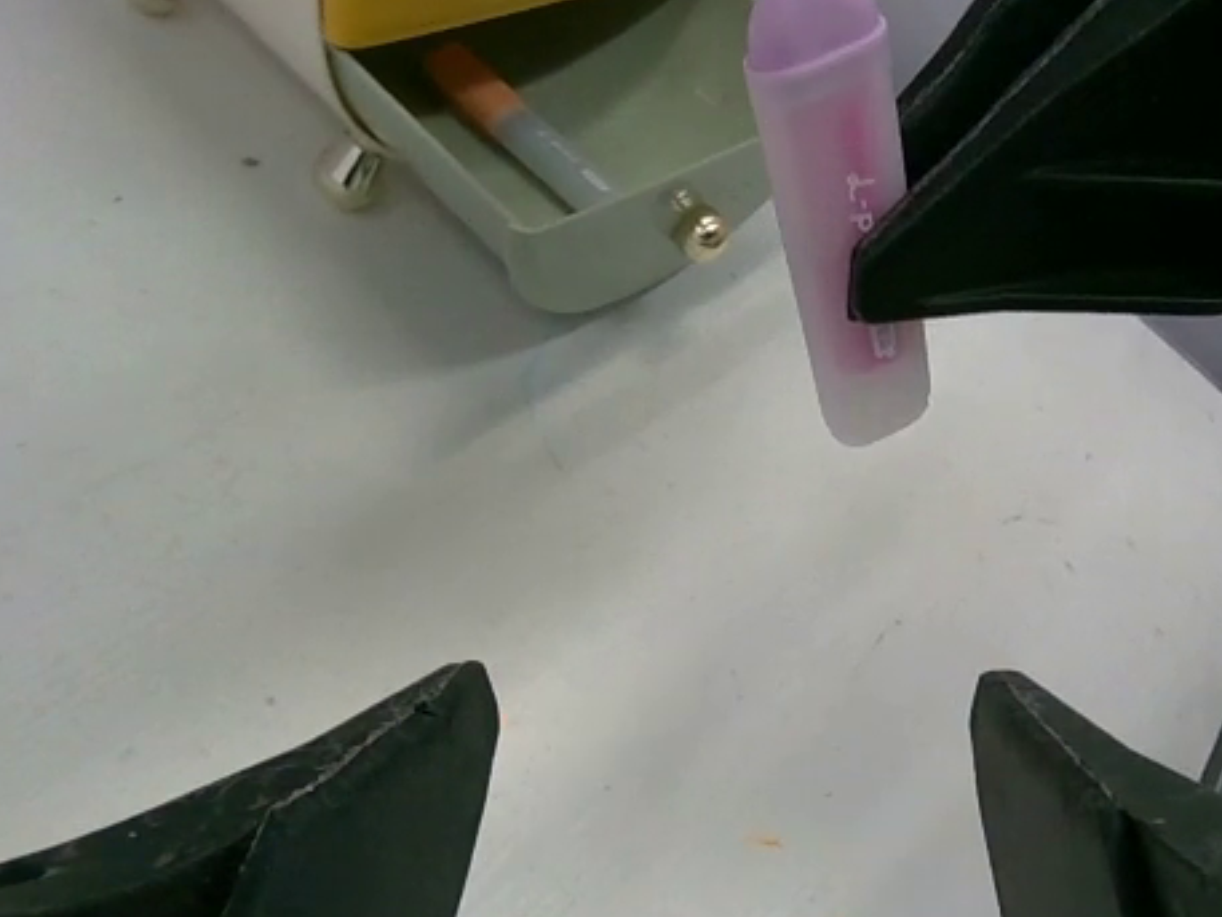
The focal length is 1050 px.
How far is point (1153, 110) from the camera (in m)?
0.174
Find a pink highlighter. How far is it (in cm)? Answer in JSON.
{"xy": [819, 68], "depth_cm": 15.5}
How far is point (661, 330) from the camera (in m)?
0.481
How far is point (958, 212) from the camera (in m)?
0.176
